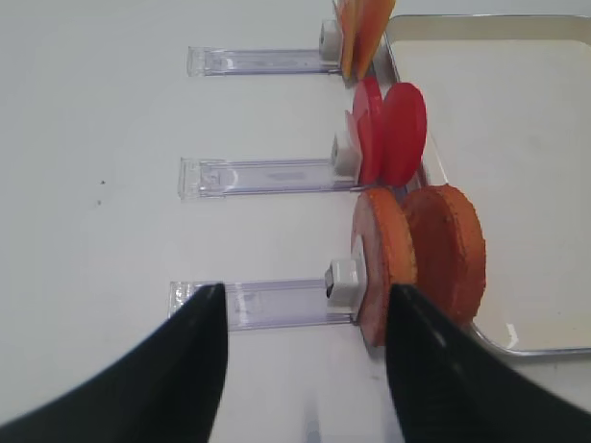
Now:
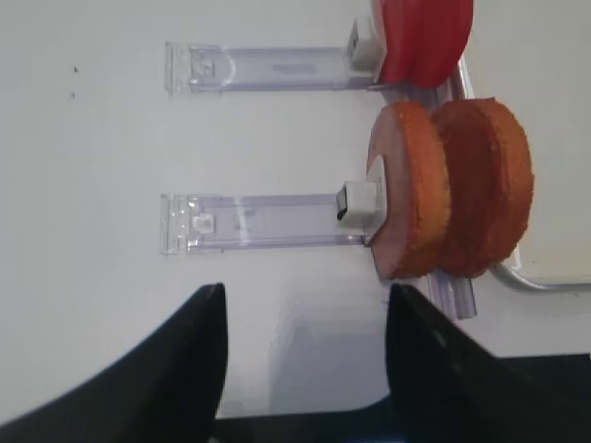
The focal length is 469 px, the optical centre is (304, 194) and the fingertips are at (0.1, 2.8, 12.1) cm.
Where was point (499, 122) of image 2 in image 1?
[451, 199]
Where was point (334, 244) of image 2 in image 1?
[326, 323]
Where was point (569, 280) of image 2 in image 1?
[545, 350]
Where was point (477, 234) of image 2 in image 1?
[445, 296]
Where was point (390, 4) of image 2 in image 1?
[362, 121]
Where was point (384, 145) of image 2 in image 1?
[361, 225]
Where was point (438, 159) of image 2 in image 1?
[403, 227]
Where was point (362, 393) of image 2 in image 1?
out of view
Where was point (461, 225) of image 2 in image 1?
[433, 291]
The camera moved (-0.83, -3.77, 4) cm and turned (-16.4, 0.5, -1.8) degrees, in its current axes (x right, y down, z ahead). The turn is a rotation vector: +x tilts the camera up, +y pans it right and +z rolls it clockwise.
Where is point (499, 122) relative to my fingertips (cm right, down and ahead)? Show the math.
In image 1: (451, 199)
Lens distortion: small
Corrected for the turn = (451, 199) rotated by (16.4, -0.5, 1.8) degrees = (454, 66)
Parallax in y = 66 − 122 = -56 px
Pixels from centre = 66 − 194 = -128 px
Depth = (focal length × move down − pixels from centre × move ahead) / parallax = (469 × (-3.77) − (-128) × 4) / (-56) = (-1768.13 − (-512)) / (-56) = -1256.13 / (-56) = 22.4 cm
Right of the camera = (x − centre x) × depth / focal length = (499 − 304) × 22.4 / 469 = 9.3 cm
Down from the camera = (y − centre y) × depth / focal length = (122 − 194) × 22.4 / 469 = -3.4 cm
Offset = (right, down, depth) − fingertips = (9.3, -3.4, 22.4) − (0.1, 2.8, 12.1) = (9.2, -6.2, 10.3) cm
If I closed now, would that point be between the fingertips? no
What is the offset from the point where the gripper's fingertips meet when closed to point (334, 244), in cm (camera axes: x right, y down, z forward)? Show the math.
In image 1: (326, 323)
Lens distortion: small
Corrected for the turn = (326, 323) rotated by (16.4, -0.5, 1.8) degrees = (319, 186)
Parallax in y = 186 − 244 = -58 px
Pixels from centre = 186 − 194 = -8 px
Depth = (focal length × move down − pixels from centre × move ahead) / parallax = (469 × (-3.77) − (-8) × 4) / (-58) = (-1768.13 − (-32)) / (-58) = -1736.13 / (-58) = 29.9 cm
Right of the camera = (x − centre x) × depth / focal length = (334 − 304) × 29.9 / 469 = 1.9 cm
Down from the camera = (y − centre y) × depth / focal length = (244 − 194) × 29.9 / 469 = 3.2 cm
Offset = (right, down, depth) − fingertips = (1.9, 3.2, 29.9) − (0.1, 2.8, 12.1) = (1.8, 0.4, 17.8) cm
If I closed now, would that point be between the fingertips? no
